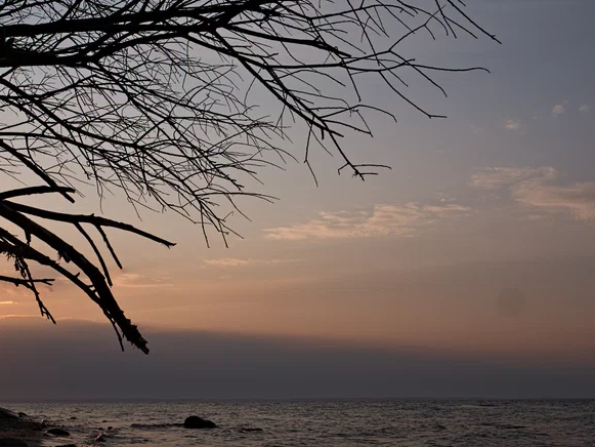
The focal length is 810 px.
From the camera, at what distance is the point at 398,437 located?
109 feet

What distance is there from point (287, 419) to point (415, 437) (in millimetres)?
22471

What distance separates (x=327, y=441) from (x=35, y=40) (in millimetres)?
29542

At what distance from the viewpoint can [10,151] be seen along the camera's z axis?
3.15 meters

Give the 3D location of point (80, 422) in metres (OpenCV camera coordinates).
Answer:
(-12.72, 11.73, 47.67)

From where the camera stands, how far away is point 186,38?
9.22ft

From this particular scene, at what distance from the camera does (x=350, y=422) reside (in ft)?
159

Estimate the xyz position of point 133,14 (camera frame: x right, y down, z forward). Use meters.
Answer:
(-0.52, -0.66, 2.66)

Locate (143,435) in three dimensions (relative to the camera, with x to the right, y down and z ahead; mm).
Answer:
(-6576, 9094, 34690)

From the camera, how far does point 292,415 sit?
63.1 m

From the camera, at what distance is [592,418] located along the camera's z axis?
174ft

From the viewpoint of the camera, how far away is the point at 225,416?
195 feet

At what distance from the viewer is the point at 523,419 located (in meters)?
52.6

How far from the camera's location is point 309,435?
116ft
